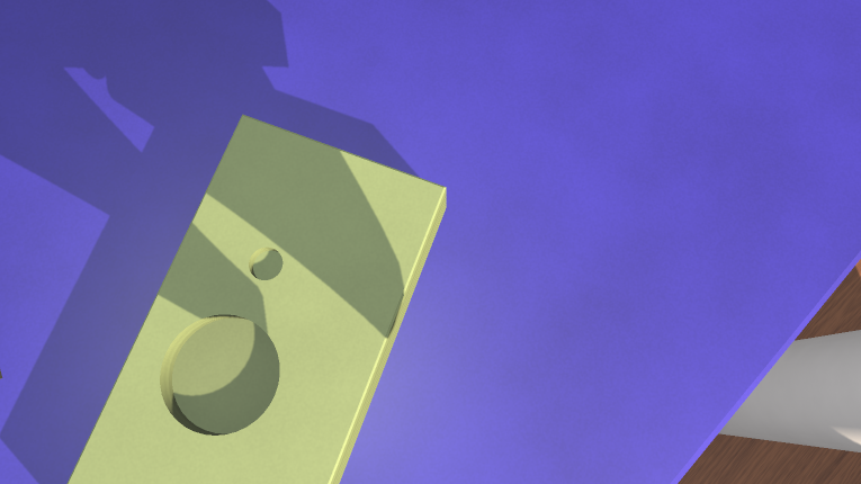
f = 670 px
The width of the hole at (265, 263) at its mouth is 0.008m.
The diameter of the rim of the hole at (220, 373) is 0.027m.
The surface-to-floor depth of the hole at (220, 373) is 0.007m.
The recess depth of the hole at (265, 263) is 0.004m.
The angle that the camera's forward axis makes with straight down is 13°.
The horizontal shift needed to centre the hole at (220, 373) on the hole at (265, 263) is 0.027m.
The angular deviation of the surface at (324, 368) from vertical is 90°.
